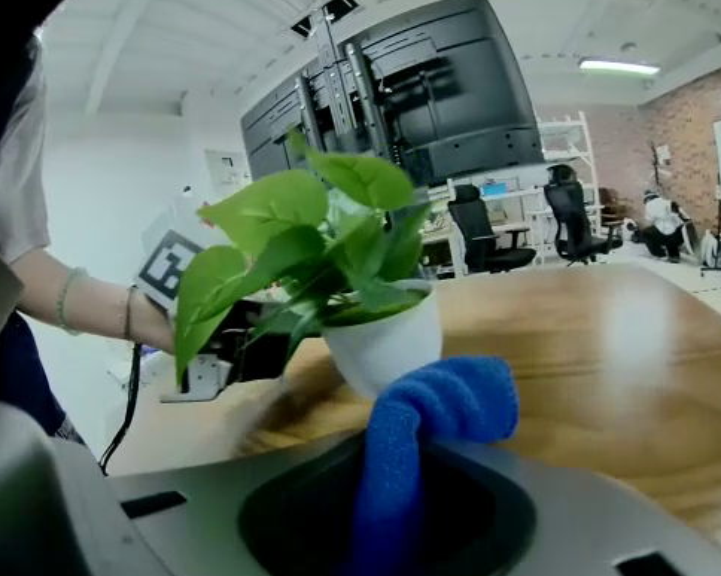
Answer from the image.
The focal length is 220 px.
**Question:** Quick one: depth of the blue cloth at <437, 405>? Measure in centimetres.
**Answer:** Approximately 8.8 cm.

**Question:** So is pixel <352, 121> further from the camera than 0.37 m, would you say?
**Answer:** Yep.

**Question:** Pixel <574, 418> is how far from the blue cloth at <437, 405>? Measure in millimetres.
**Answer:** 105 mm

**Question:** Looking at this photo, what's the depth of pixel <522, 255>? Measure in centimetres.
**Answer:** Looks like 162.4 cm.

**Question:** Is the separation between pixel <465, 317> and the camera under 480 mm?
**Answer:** Yep.

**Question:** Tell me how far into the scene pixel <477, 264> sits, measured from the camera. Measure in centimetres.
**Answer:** Maybe 180.0 cm.

